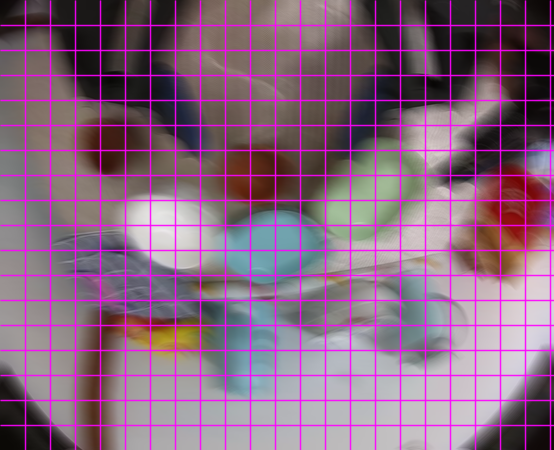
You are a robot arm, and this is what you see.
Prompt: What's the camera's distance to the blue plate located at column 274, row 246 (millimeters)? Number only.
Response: 314

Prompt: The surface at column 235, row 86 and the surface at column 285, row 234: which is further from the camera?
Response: surface at column 285, row 234

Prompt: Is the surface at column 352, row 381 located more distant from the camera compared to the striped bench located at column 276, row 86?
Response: yes

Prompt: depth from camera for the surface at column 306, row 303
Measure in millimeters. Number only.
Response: 462

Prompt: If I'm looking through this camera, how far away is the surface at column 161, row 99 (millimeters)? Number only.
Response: 63

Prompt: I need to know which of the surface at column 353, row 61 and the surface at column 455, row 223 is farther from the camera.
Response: surface at column 455, row 223

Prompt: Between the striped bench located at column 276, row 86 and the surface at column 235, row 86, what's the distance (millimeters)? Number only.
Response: 39

